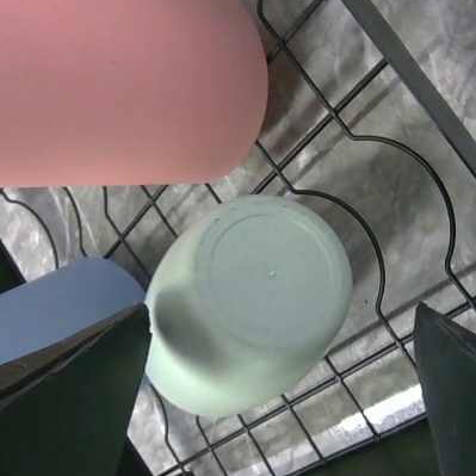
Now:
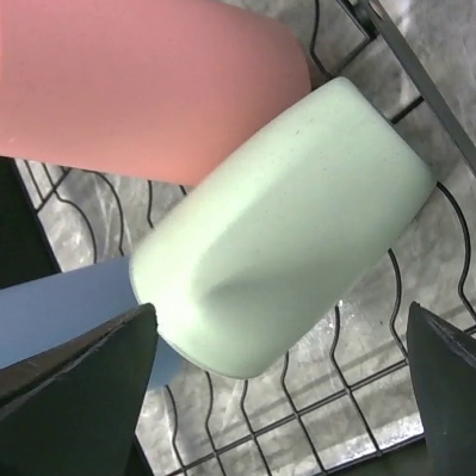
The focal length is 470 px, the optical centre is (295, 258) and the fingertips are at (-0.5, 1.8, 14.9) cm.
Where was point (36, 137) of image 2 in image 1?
out of view
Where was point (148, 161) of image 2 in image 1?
[86, 167]
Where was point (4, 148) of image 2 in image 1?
out of view
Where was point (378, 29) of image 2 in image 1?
out of view
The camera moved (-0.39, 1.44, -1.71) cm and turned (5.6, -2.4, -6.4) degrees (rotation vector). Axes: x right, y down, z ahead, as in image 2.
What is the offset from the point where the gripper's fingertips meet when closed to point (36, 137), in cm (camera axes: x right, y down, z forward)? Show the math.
In image 1: out of view, so can't triangulate
Estimated depth ~ 13.8 cm
Right of the camera = (x - centre x) * depth / focal length = (36 - 295) * 13.8 / 470 = -7.6 cm
Down from the camera = (y - centre y) * depth / focal length = (137 - 258) * 13.8 / 470 = -3.6 cm
Offset = (right, down, depth) - fingertips = (-7.6, -3.6, 13.8) - (-0.5, 1.8, 14.9) = (-7.1, -5.4, -1.1) cm
If I closed now, would that point be between the fingertips? no
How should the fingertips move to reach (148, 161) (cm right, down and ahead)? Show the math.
In image 1: (86, 167)
Lens distortion: small
With the camera's turn undone = (86, 167) rotated by (-5.6, 2.4, 6.4) degrees = (121, 194)
Parallax in y = 194 - 161 = 33 px
Pixels from centre = 194 - 258 = -64 px
Depth = (focal length * move down - pixels from centre * move ahead) / parallax = (470 * 1.44 - (-64) * (-1.71)) / 33 = (676.8 - 109.44) / 33 = 567.36 / 33 = 17.2 cm
Right of the camera = (x - centre x) * depth / focal length = (148 - 295) * 17.2 / 470 = -5.4 cm
Down from the camera = (y - centre y) * depth / focal length = (161 - 258) * 17.2 / 470 = -3.5 cm
Offset = (right, down, depth) - fingertips = (-5.4, -3.5, 17.2) - (-0.5, 1.8, 14.9) = (-4.9, -5.3, 2.3) cm
If I closed now, would that point be between the fingertips? no
